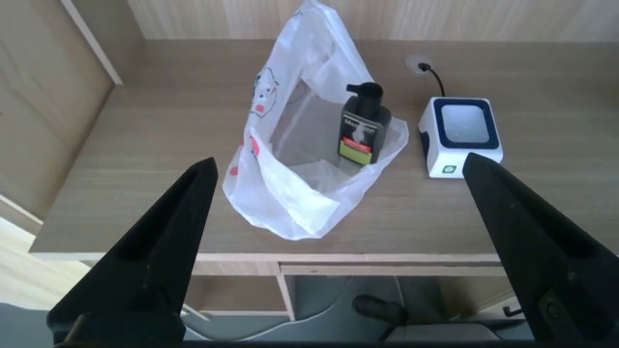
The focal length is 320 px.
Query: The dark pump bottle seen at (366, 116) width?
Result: Approx. 6.2 centimeters.
